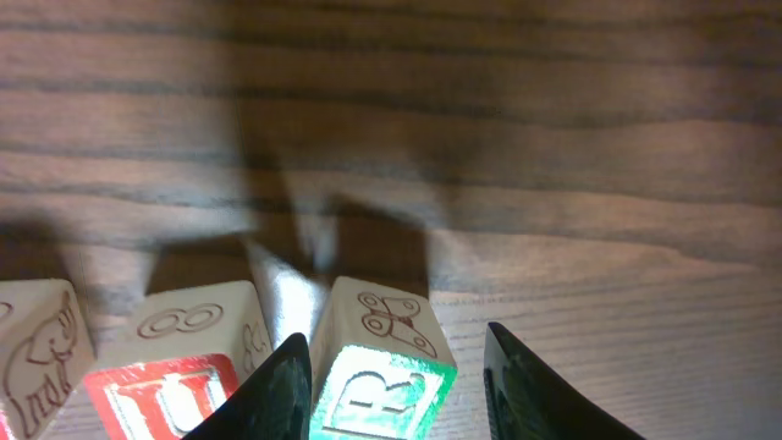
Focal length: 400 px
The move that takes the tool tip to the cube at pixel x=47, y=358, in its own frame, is 8 centimeters to the left, 0 centimeters up and 0 centimeters back.
